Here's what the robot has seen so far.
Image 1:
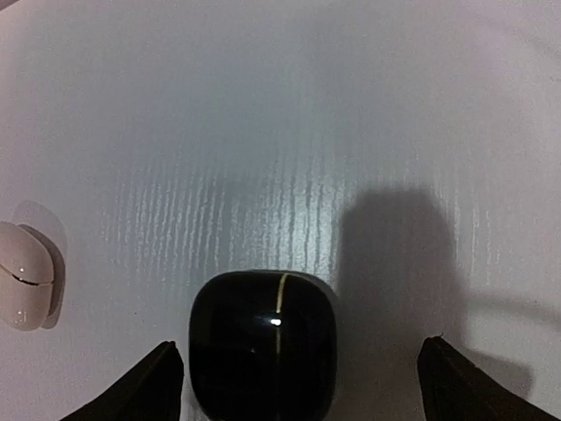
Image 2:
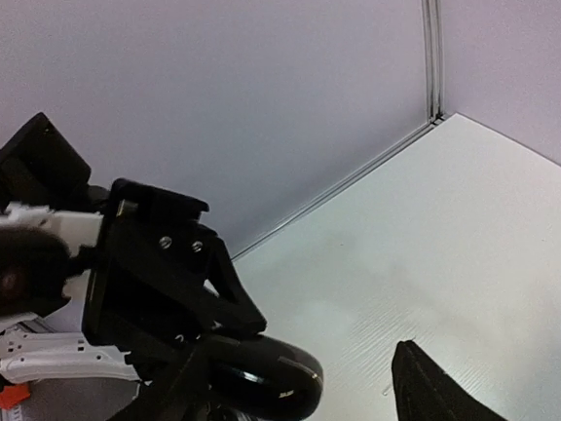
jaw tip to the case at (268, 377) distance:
1.2cm
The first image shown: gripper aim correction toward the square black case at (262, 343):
left by 1.0cm; up by 1.5cm
